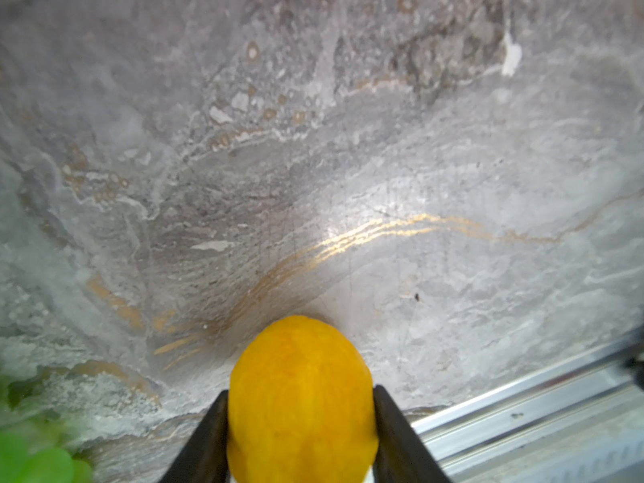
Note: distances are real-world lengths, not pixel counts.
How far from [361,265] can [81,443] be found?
0.444 feet

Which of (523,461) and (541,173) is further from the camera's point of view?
(523,461)

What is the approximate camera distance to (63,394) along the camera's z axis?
0.309 ft

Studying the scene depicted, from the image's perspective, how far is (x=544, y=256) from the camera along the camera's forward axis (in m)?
0.12

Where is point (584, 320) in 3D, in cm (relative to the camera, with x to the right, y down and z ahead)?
(13.0, 3.7, 14.6)

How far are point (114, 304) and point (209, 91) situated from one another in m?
0.07

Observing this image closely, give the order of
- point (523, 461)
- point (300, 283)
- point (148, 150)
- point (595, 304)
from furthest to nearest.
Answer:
point (523, 461) → point (595, 304) → point (300, 283) → point (148, 150)

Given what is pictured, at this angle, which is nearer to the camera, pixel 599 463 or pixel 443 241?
pixel 443 241

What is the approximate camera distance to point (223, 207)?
8.6cm

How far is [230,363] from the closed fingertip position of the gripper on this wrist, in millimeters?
33

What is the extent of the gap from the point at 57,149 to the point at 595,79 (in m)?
0.17

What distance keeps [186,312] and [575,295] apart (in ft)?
0.57

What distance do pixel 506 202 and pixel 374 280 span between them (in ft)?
0.19

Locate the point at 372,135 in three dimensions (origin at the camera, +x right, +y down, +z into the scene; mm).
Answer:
(16, -32, 90)

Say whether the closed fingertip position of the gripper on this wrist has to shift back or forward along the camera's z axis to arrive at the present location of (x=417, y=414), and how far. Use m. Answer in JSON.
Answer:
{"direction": "forward", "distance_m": 0.051}

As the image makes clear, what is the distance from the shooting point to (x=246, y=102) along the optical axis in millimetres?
78

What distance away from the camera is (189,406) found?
0.11m

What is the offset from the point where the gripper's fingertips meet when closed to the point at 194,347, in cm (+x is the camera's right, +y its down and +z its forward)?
(-4.1, -1.5, 0.8)

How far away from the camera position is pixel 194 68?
7.2cm

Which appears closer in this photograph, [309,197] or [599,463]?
[309,197]

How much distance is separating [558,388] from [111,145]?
236 mm

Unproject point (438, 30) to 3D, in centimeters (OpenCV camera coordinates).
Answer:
(3.4, -5.8, 8.4)

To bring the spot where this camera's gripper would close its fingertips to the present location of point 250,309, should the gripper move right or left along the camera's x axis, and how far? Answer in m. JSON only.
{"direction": "left", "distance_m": 0.019}

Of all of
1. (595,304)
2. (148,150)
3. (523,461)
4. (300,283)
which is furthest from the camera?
(523,461)

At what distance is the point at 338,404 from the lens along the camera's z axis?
7.4cm

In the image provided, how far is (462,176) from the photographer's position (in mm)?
102

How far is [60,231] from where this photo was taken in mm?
77
